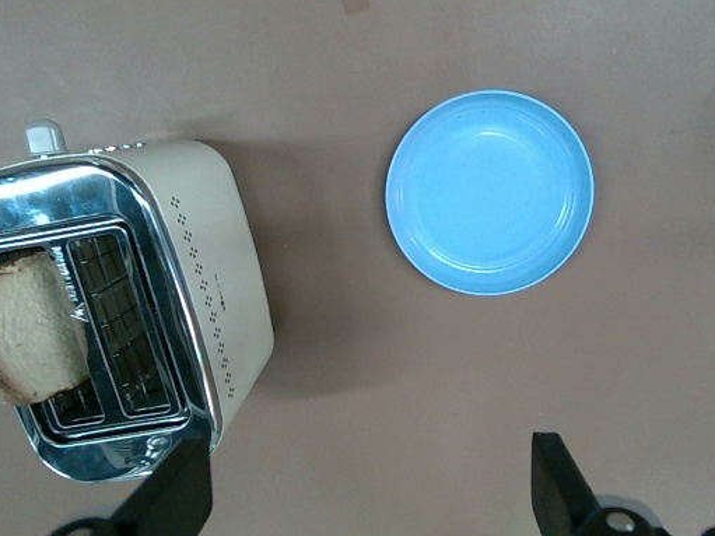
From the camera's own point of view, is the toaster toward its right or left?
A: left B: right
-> A
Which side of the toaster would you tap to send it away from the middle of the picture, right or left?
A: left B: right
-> B
